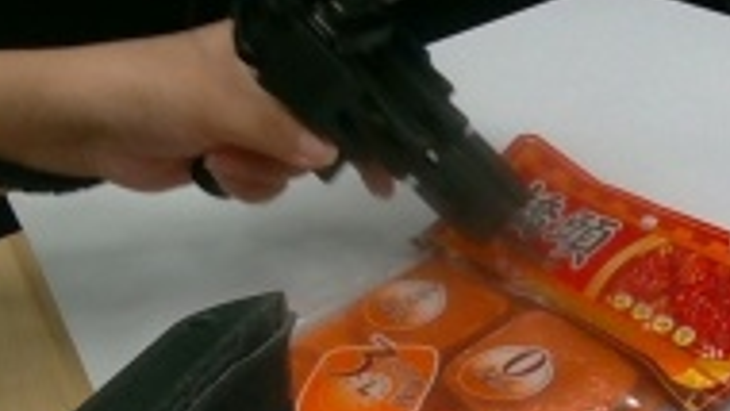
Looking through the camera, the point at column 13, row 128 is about 0.40 m away.
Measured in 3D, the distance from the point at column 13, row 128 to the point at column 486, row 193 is 0.21 m.
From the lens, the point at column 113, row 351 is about 0.42 m away.
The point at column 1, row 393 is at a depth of 0.45 m.
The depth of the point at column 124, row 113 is 0.39 m.
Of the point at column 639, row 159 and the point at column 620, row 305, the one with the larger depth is the point at column 639, row 159.
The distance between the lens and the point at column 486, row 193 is 0.35 m.
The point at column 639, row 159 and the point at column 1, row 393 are 0.36 m apart.
